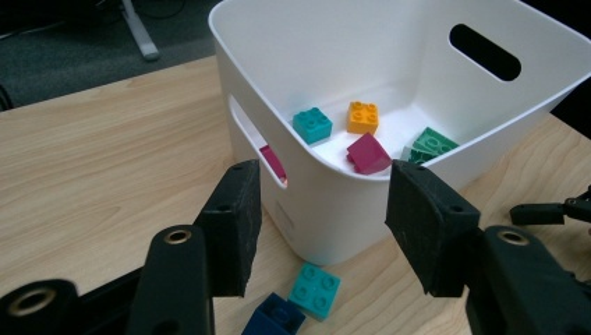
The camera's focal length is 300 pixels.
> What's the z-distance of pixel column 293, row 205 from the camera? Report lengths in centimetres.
The camera is 19.5 centimetres from pixel column 293, row 205.
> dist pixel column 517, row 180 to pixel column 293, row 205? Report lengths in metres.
Roughly 0.289 metres.
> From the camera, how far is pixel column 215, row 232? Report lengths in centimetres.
That's 7.3 centimetres.
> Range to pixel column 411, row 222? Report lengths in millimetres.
The camera is 87 millimetres from pixel column 411, row 222.
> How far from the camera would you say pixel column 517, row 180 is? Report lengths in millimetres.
Roughly 338 millimetres from the viewpoint.
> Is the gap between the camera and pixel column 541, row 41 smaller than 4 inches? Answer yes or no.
No.
